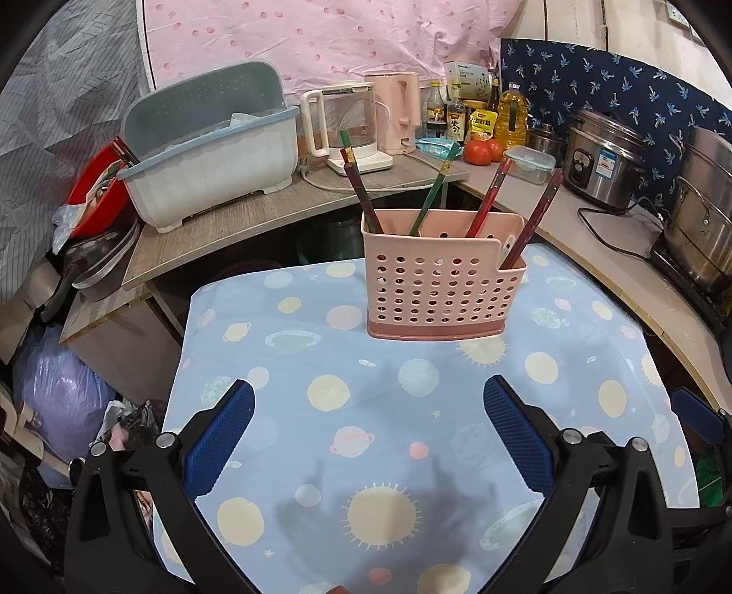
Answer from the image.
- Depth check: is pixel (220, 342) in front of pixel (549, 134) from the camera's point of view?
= yes
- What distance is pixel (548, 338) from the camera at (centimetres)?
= 32.9
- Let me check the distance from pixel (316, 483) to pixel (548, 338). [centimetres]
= 34.0
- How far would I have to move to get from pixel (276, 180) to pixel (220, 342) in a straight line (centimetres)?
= 37.4
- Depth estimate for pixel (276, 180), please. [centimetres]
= 55.6
